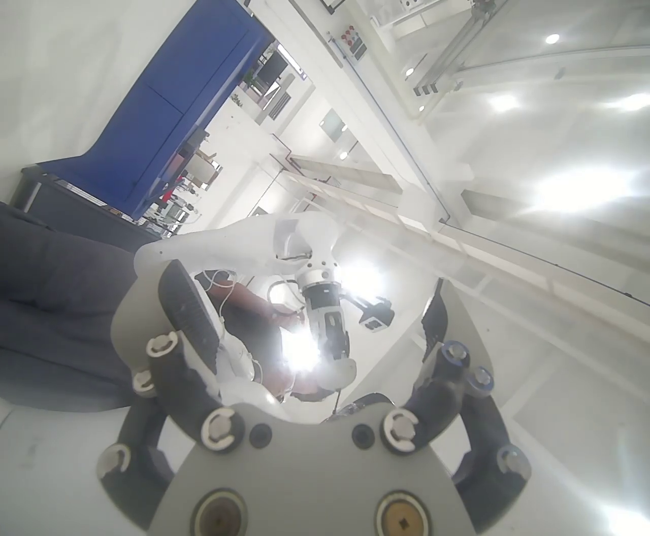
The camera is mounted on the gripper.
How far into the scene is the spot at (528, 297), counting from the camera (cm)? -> 430.5 centimeters
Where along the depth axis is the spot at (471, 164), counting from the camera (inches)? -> 181.8 inches
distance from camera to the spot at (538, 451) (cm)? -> 328.5 centimeters
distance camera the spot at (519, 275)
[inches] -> 166.1 inches
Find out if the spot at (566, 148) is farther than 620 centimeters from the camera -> No
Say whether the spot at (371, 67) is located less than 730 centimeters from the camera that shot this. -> Yes
